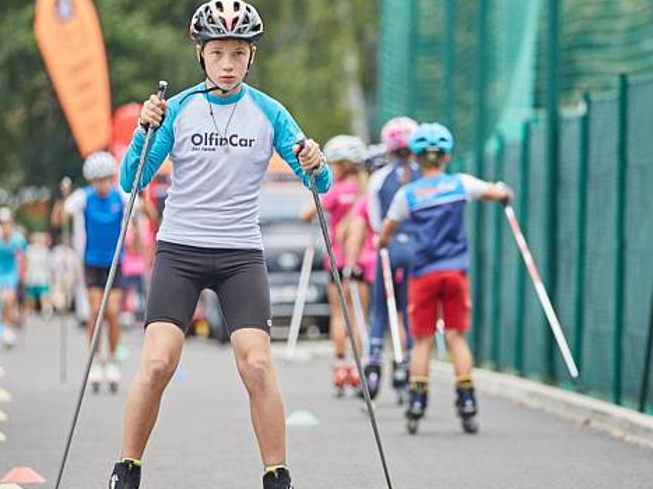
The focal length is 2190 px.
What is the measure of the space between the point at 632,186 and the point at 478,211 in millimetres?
6549

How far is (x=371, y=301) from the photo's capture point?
53.3 ft

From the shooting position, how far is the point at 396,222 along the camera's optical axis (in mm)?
13055

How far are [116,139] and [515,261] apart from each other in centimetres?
1942

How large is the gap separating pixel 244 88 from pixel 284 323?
782 inches

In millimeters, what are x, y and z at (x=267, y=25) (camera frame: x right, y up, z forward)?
(-1467, 5469, 54660)

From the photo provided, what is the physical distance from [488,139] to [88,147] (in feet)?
34.3

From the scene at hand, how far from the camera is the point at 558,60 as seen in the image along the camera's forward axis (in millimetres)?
17472

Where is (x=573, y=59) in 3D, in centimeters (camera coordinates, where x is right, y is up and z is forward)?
(367, 275, 3229)

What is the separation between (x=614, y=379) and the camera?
48.5 feet

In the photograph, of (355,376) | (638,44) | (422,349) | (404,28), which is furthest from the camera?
(404,28)

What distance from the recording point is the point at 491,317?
20.2 metres

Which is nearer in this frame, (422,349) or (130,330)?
(422,349)

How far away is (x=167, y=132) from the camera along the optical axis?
8528 millimetres

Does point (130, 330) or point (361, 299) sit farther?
point (130, 330)

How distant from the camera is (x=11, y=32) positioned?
52066 mm

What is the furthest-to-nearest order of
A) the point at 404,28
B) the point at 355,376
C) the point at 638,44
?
the point at 404,28 → the point at 638,44 → the point at 355,376

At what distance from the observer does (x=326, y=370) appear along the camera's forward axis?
68.5 feet

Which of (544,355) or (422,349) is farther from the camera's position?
(544,355)

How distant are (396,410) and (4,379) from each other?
5.38 metres

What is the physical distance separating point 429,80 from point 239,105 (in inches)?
1112

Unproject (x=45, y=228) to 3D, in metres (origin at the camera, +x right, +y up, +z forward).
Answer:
(-6.72, 0.39, 52.48)

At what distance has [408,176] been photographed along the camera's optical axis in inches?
577
